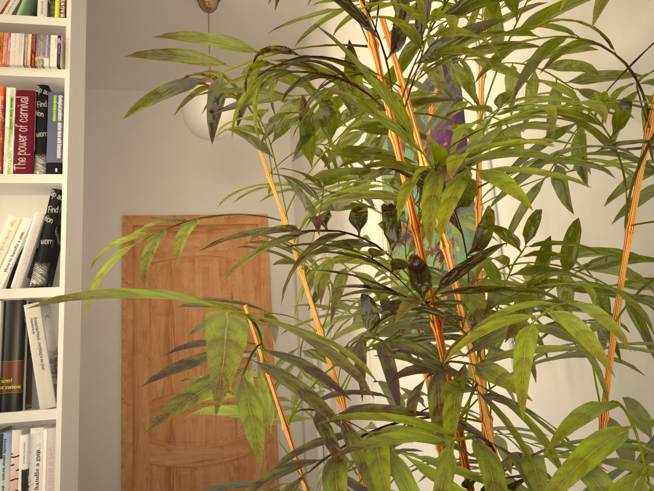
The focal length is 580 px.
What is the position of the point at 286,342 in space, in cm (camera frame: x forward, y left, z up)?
(376, 27, -63)

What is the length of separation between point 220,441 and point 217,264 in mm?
1110

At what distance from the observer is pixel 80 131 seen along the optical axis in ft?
6.67

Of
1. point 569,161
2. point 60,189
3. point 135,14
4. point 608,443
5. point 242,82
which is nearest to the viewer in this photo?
point 608,443

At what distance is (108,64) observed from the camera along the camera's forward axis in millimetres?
3523

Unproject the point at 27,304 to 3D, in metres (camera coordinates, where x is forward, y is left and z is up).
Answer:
(1.73, 0.90, -0.18)

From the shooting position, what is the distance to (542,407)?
111 cm

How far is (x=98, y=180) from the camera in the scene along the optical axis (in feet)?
12.2

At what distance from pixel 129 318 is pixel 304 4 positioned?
212 cm

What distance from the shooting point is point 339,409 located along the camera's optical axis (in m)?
2.92

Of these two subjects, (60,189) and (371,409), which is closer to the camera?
(371,409)

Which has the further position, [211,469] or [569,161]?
[211,469]

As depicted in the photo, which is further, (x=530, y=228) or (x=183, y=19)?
(x=183, y=19)

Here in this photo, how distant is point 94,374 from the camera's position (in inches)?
137

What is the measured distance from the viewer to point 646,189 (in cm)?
66

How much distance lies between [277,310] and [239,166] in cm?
101

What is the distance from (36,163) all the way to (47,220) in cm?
19

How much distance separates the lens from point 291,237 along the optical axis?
1.88ft

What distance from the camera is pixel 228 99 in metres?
2.71

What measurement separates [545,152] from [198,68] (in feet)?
9.78

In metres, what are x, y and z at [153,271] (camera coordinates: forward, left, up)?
(3.70, 1.11, -0.17)

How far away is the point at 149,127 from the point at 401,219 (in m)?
3.46

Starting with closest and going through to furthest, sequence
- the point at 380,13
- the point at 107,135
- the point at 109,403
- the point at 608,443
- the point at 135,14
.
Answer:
1. the point at 608,443
2. the point at 380,13
3. the point at 135,14
4. the point at 109,403
5. the point at 107,135
